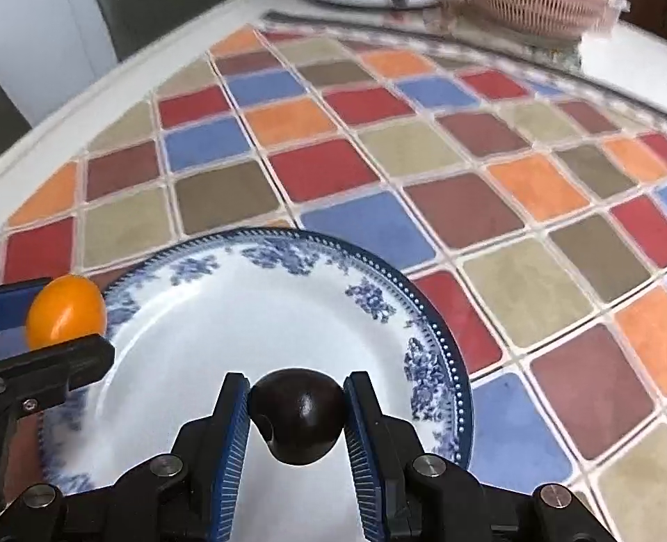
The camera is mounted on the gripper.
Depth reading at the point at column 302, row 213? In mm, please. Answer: The camera sees the point at column 302, row 213 at a depth of 286mm.
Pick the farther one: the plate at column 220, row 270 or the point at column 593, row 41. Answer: Comparing how far the plate at column 220, row 270 and the point at column 593, row 41 are from the camera, the farther is the point at column 593, row 41.
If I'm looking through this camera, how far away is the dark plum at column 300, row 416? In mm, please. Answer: The z-distance from the camera to the dark plum at column 300, row 416 is 106mm.
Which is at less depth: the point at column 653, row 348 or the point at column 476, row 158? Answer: Between the point at column 653, row 348 and the point at column 476, row 158, the one more in the foreground is the point at column 653, row 348.
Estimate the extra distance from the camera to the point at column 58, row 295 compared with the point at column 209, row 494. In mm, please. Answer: How much farther the point at column 58, row 295 is than the point at column 209, row 494 from the camera: 63mm.
